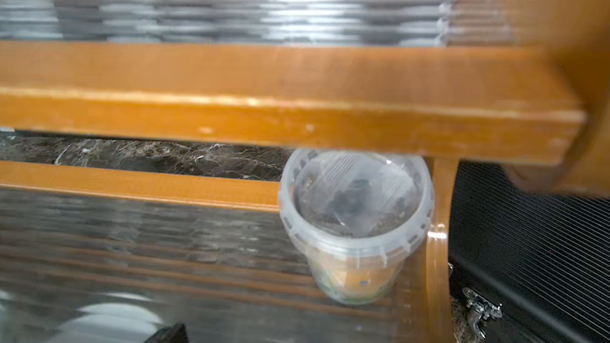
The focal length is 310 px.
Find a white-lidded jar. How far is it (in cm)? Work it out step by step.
Position in the image: (360, 244)
Opposite edges: (283, 223), (426, 232)
Apparent size = sqrt((426 - 283)^2 + (232 - 223)^2) = 143 px
Actual size ≈ 5.6 cm
Distance = focal length * actual size / apparent size = 310 * 5.6 / 143 = 12.1 cm
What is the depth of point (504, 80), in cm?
4.7
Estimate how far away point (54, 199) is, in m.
0.222
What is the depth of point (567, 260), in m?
0.271
